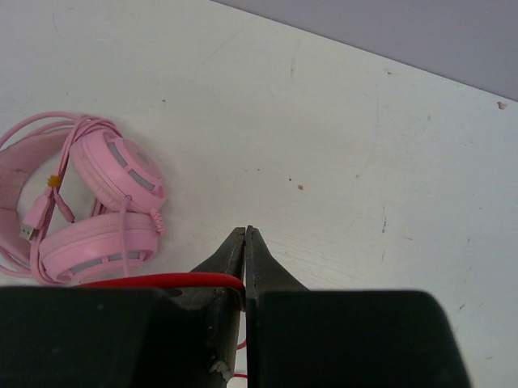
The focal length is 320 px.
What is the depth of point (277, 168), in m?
0.397
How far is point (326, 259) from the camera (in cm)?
37.5
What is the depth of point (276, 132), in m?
0.407
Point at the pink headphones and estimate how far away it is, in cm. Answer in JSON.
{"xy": [112, 242], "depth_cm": 27.6}
